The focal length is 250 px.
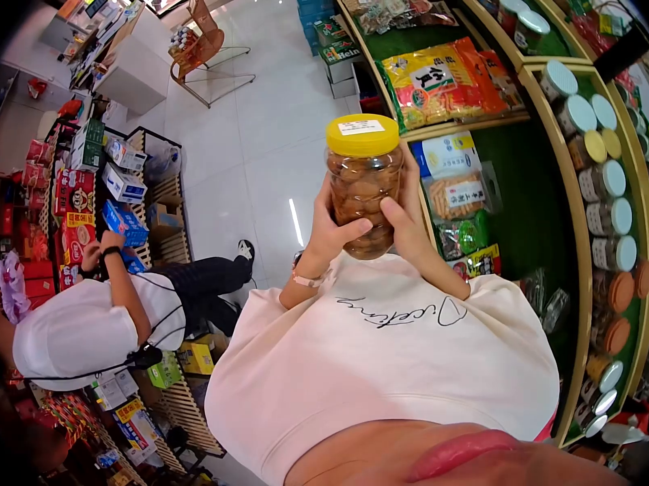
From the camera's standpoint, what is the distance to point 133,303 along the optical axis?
47.8 centimetres

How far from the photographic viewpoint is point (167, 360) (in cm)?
112.8

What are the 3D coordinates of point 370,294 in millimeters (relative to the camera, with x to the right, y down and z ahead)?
(61, 69, 323)

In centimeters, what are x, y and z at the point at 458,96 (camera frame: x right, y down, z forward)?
(46.9, -52.4, 67.4)

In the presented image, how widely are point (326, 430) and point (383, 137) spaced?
255 millimetres

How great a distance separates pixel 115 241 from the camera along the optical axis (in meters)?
0.550

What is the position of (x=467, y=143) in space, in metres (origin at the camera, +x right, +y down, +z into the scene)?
(0.527, -0.375, 0.760)

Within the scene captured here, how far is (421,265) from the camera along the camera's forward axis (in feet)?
0.977

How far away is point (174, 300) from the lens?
0.695 metres

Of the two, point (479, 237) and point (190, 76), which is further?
point (190, 76)

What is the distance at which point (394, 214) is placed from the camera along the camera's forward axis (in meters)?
0.244

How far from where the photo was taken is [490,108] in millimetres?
645

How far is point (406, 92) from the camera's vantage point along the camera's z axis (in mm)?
779

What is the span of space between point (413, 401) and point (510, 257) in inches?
32.42

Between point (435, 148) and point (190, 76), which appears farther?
point (190, 76)

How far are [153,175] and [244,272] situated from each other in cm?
110.6

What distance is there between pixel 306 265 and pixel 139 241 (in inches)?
52.91

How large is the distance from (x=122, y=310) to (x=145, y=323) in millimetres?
92

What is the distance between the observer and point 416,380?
0.185m

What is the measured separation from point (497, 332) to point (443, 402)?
0.122 metres
